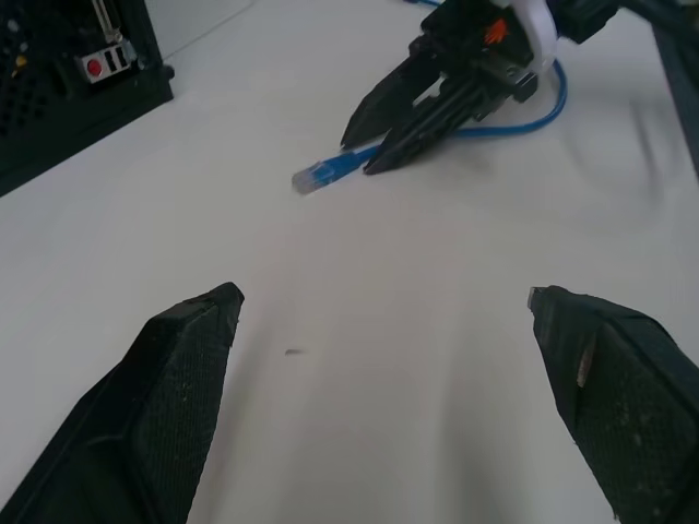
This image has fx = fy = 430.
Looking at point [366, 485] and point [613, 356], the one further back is point [366, 485].
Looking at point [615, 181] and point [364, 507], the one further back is point [615, 181].
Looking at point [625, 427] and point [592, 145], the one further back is point [592, 145].
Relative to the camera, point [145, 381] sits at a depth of 6.3 cm.
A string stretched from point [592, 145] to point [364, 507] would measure 23.6 cm.
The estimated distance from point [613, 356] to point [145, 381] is 7.4 cm.
